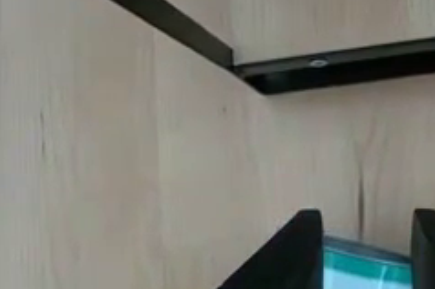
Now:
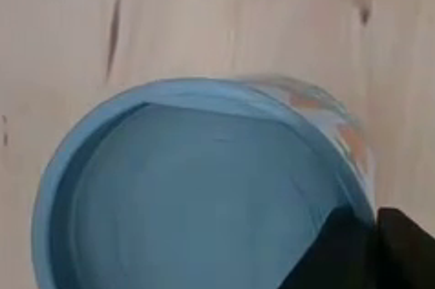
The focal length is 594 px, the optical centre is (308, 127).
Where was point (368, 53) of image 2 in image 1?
out of view
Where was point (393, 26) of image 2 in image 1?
out of view
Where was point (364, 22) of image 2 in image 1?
out of view
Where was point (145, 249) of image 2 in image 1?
out of view
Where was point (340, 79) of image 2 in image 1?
out of view
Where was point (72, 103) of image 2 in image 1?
hidden
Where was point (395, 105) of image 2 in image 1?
out of view
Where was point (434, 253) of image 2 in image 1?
on the gripper
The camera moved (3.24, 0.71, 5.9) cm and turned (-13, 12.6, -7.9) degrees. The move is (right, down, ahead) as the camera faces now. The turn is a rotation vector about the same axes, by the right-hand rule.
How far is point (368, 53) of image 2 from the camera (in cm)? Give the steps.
In image 1: out of view, so can't triangulate
Depth ≈ 21.1 cm
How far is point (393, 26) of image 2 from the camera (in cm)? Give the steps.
In image 1: out of view, so can't triangulate
Depth ≈ 21.1 cm
